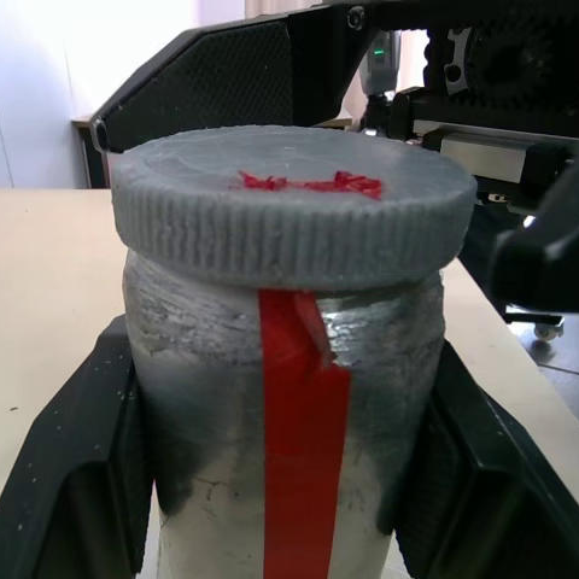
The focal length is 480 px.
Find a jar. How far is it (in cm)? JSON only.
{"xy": [287, 399], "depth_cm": 5.7}
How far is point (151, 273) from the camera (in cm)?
6.0
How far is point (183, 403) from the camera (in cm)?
6.2
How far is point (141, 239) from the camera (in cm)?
5.8
